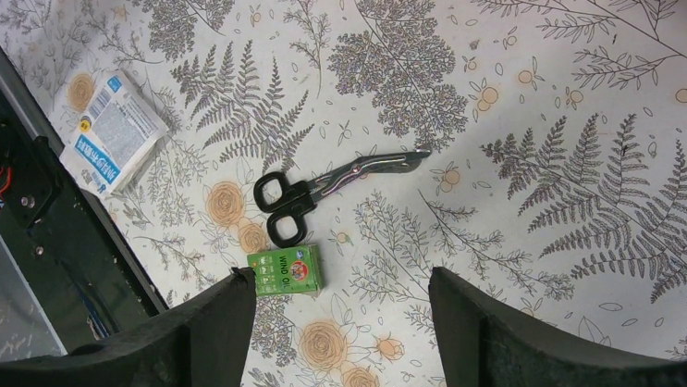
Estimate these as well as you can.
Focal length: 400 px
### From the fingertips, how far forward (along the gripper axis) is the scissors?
~5.6 inches

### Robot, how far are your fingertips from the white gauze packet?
~12.7 inches

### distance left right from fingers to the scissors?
1.2 inches left

